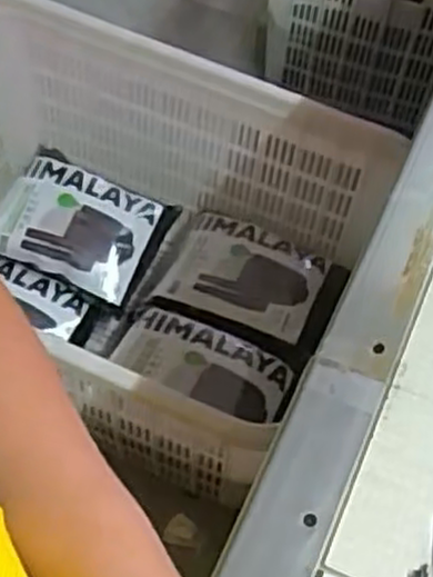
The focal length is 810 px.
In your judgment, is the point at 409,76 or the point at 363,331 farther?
the point at 409,76

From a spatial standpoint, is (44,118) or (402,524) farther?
(44,118)

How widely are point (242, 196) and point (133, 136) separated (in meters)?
0.218

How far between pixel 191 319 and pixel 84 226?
0.248 meters

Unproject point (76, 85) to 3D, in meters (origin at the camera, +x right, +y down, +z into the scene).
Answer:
(-0.236, -0.342, 1.399)

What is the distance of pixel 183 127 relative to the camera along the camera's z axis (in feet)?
4.575

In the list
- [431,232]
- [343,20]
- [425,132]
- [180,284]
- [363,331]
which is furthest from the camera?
[343,20]

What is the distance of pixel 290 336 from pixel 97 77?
53.5cm

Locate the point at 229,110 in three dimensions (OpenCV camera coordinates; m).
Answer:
(0.021, -0.287, 1.328)

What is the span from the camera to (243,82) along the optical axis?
128.3 centimetres

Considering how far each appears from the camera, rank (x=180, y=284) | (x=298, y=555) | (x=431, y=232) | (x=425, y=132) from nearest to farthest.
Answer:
(x=298, y=555)
(x=431, y=232)
(x=425, y=132)
(x=180, y=284)

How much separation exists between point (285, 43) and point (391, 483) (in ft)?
4.650

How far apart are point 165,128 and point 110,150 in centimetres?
13.2

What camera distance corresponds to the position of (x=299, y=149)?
1316mm

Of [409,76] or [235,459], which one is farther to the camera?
[409,76]

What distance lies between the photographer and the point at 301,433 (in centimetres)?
49.5

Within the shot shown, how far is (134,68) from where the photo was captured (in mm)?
1336

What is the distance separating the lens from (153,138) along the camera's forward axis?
4.710 ft

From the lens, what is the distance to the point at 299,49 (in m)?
1.740

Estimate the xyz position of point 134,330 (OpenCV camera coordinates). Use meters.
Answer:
(-0.129, 0.067, 1.288)

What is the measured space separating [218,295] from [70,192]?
0.311m

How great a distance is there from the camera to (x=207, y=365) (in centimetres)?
126.0

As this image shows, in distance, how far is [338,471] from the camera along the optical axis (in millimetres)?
477
